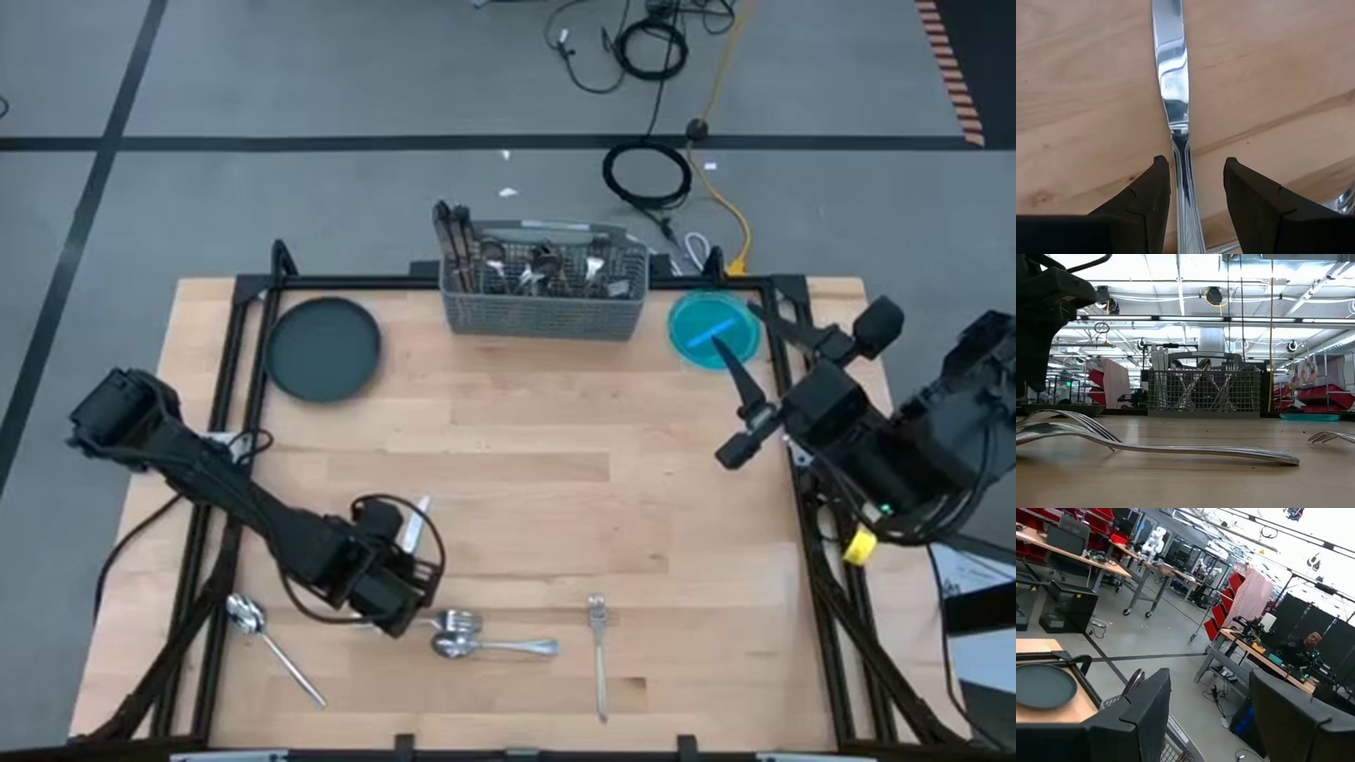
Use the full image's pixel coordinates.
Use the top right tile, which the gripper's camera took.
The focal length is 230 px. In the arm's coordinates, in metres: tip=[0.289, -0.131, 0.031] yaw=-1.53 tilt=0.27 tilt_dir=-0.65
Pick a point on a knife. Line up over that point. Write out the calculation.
Knife: pixel (1173, 92)
Where the gripper would land: (1181, 152)
Error right in the picture ≈ -0.004 m
Error up in the picture ≈ 0.037 m
Picture right, in the arm's axes = (cos(yaw), sin(yaw)) = (cos(-1.53), sin(-1.53)) = (0.041, -0.999)
Picture up, in the arm's axes = (-sin(yaw), cos(yaw)) = (0.999, 0.041)
Move = error right · picture right + error up · picture up = -0.004 · (0.041, -0.999) + 0.037 · (0.999, 0.041) = (0.037, 0.006) m
Goal = tip + move = (0.289, -0.131) + (0.037, 0.006) = (0.326, -0.125) m
Distance to move = √(0.037² + 0.006²) = 0.037 m
Lined up already (within 0.02 m)? 0.037 ≥ 0.02, so no
